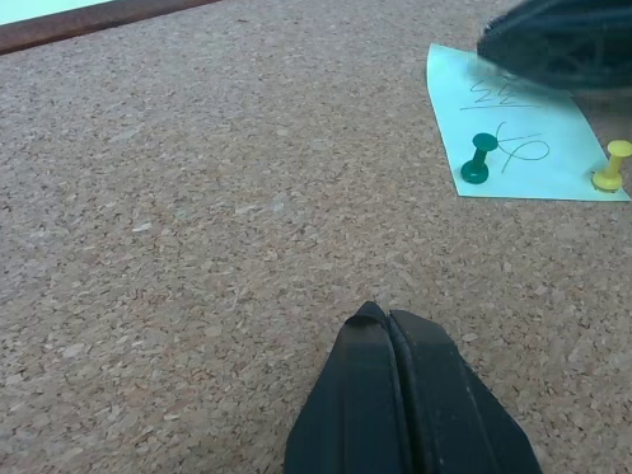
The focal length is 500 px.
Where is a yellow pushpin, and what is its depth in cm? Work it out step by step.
Pixel: (613, 163)
Endpoints: (604, 189), (620, 140)
Apparent size = √((620 - 604)² + (189 - 140)²) = 52 px
True size ≈ 1.4 cm
Distance from the camera = focal length × true size / apparent size = 500 × 1.4 / 52 = 13.5 cm
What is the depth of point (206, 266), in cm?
11.7
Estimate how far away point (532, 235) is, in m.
0.132
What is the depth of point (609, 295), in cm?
12.0
